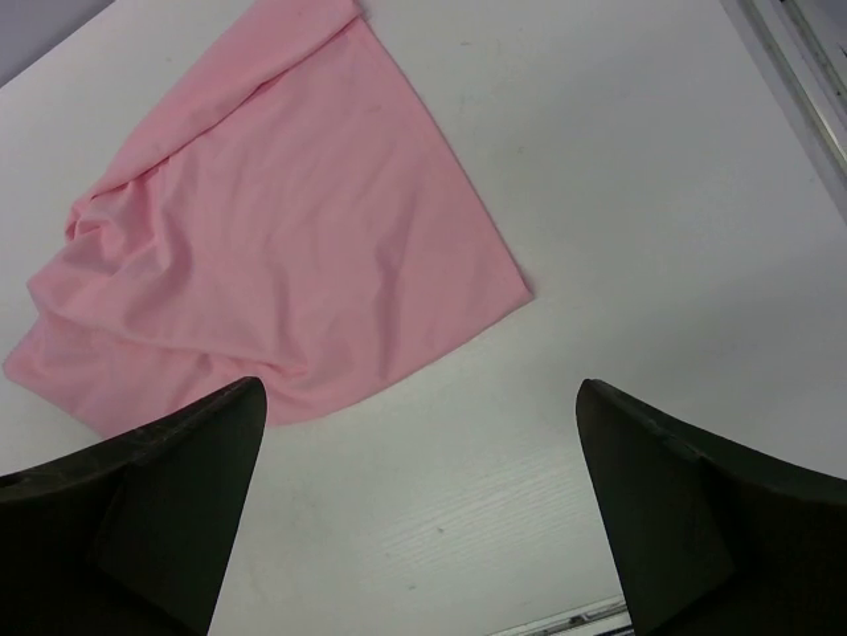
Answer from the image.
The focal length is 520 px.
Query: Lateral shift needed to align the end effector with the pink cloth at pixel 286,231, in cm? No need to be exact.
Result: 12 left
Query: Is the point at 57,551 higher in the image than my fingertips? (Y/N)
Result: N
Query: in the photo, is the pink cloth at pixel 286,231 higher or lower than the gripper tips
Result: higher
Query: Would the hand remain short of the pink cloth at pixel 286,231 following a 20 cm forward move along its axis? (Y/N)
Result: Y
